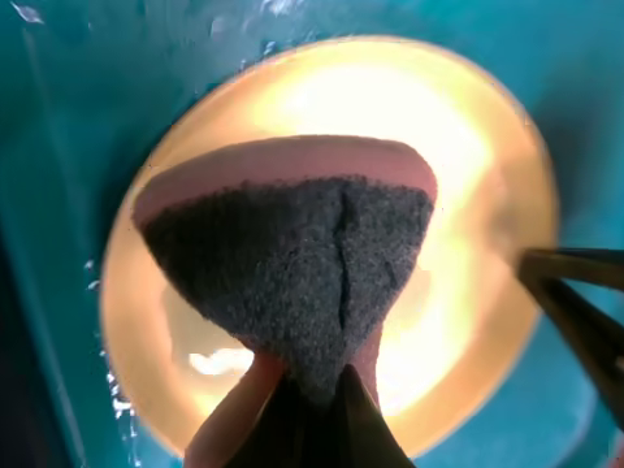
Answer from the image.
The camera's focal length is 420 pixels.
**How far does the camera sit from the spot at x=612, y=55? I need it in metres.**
0.201 m

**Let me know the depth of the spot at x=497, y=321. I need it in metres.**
0.224 m

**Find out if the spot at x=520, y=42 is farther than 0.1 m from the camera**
yes

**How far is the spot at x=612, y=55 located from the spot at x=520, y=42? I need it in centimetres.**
5.7 cm

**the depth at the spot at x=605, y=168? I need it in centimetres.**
22.0 cm

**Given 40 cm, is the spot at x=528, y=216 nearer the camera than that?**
yes

